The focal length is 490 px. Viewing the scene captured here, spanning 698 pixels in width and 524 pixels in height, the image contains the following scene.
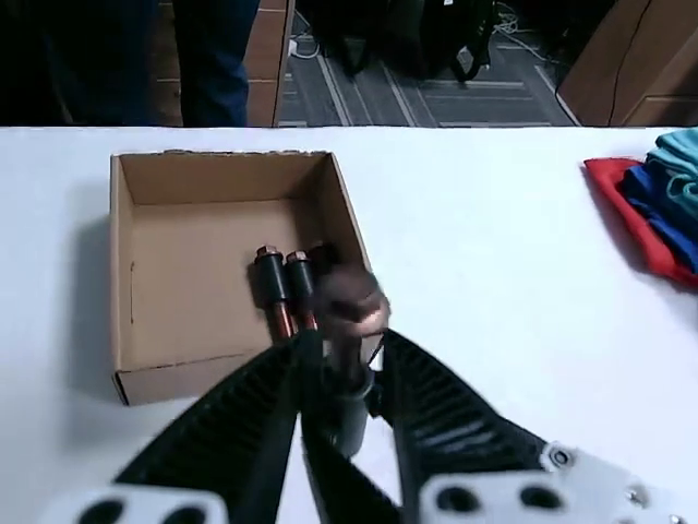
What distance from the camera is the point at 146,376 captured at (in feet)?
0.870

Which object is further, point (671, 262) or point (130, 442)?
point (671, 262)

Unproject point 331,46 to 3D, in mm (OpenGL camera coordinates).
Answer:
(-70, 808, -1863)

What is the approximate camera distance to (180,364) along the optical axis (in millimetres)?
264

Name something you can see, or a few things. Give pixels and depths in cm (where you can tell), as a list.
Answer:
- plain white table [525,284]: 41.0 cm
- cardboard box [196,380]: 28.7 cm
- grey floor [437,93]: 182.1 cm
- bolt [352,297]

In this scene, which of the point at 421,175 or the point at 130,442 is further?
the point at 421,175

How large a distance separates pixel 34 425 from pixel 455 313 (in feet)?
0.923

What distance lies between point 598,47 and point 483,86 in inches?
16.26

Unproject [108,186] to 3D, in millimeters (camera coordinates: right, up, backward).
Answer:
(-187, 58, -383)

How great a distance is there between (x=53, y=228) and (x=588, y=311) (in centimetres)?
41.5

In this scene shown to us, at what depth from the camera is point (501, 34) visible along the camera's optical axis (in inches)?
86.07

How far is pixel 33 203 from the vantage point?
360 mm

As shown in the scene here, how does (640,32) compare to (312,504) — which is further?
(640,32)

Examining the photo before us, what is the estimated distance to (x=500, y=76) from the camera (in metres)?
1.977

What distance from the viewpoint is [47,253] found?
13.34 inches

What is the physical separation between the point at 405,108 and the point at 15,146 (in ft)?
4.880

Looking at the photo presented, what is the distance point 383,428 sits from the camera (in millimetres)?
311

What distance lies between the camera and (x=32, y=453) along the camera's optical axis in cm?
26.6
